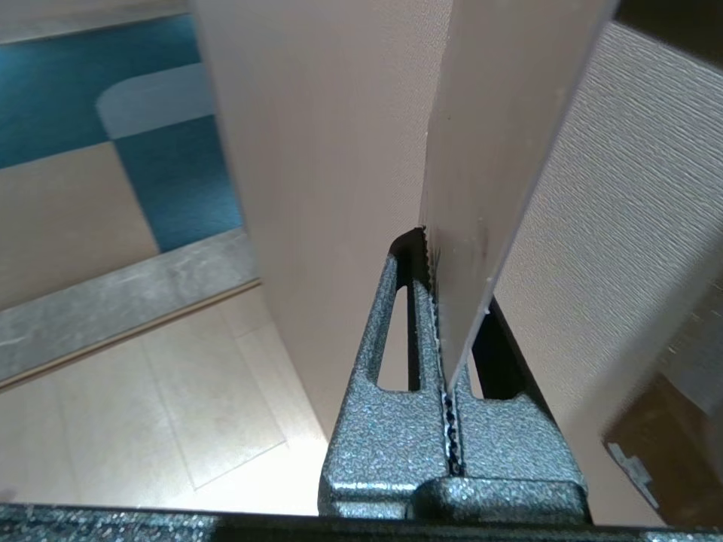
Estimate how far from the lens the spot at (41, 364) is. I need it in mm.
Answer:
1153
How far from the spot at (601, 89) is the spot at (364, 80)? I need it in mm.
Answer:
173
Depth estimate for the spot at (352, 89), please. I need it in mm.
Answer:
300
